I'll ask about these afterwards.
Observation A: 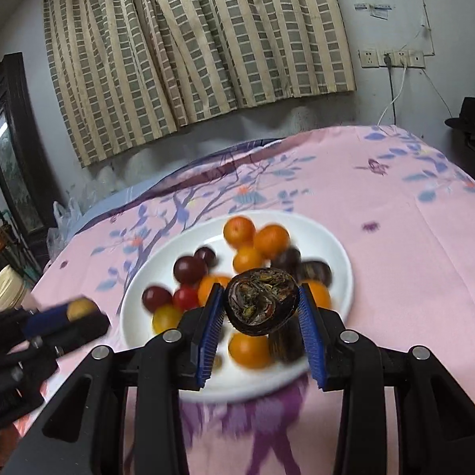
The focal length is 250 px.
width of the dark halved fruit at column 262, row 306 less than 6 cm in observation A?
yes
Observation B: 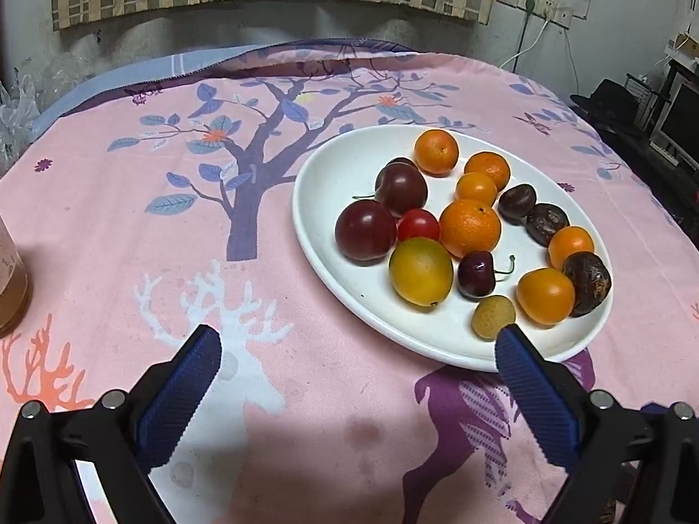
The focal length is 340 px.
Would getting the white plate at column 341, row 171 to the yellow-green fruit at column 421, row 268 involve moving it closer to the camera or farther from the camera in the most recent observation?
closer
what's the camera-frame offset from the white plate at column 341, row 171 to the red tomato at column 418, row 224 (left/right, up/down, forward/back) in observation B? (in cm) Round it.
right by 5 cm, then down by 5 cm, then back by 6 cm
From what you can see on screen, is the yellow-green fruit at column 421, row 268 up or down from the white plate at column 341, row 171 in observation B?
down
